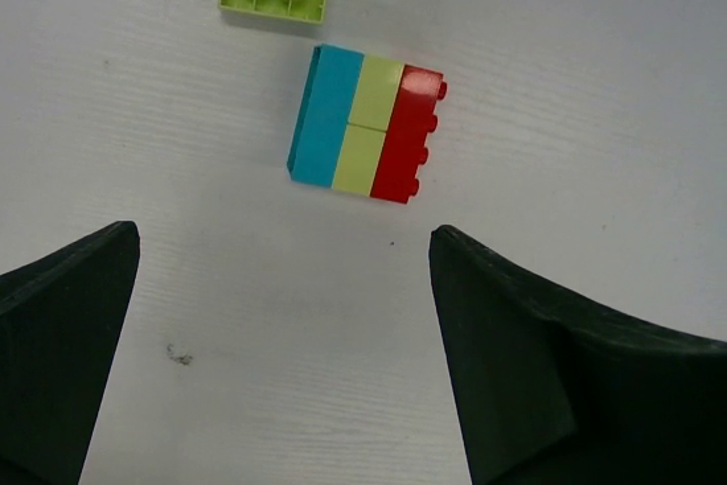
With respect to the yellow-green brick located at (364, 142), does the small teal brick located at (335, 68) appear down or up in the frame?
Up
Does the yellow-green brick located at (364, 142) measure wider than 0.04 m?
No
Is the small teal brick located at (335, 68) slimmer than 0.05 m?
Yes
